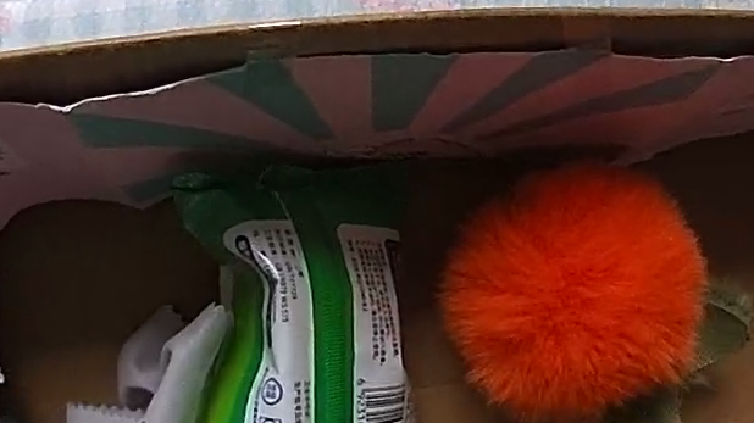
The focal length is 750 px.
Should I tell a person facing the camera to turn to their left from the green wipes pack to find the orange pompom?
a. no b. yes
b
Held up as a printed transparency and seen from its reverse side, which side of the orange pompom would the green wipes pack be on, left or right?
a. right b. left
a
